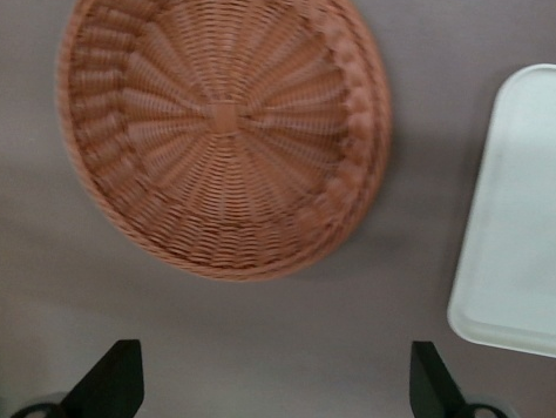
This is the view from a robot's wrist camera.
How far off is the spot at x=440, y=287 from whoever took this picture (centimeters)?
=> 43.7
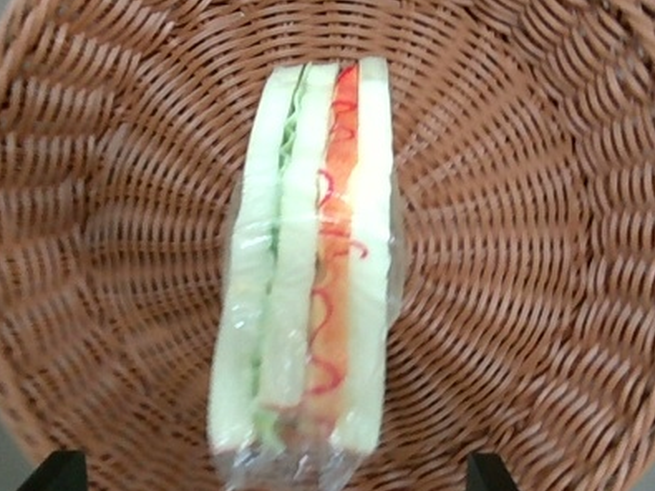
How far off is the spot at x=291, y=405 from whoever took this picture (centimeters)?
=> 17.4
